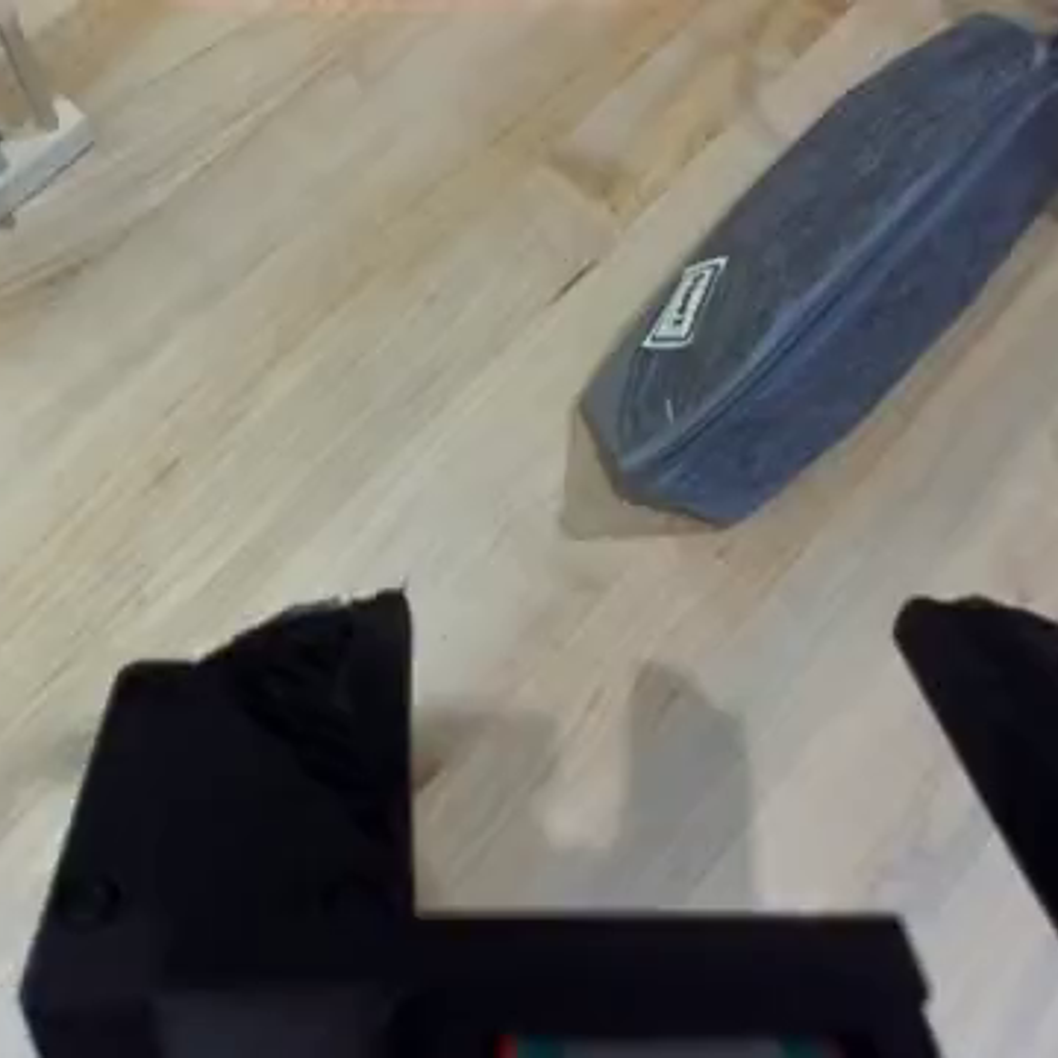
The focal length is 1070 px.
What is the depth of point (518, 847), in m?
0.367
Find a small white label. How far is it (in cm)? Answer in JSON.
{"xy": [674, 327], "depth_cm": 37.6}
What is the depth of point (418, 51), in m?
0.448
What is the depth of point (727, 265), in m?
0.369
